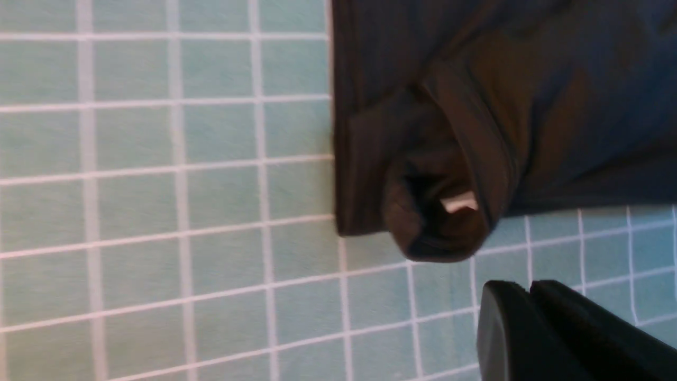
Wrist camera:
- Find the real distance, not the image one, between the spot at pixel 509,76 and the spot at pixel 24,197. Report lengths in centimetres. No need to be exact.
= 29
- Would you say the spot at pixel 514,277 or the spot at pixel 509,76 is farther from the camera?
= spot at pixel 514,277
- which is deeper the spot at pixel 85,43 or the spot at pixel 634,239
= spot at pixel 634,239
- So is the spot at pixel 549,76 further from the camera than 20 centimetres, would you say? True or false?
= True
- Give me the range from the camera to the spot at pixel 248,323. Report lengths in centimetres. No need to be exact.
= 29
- Quick one: depth of the spot at pixel 24,197? Report lengths in centimetres. No need to be exact.
= 26
- distance the spot at pixel 514,277 and the spot at pixel 85,43
Report lengths in centimetres. No need to be exact.
= 32
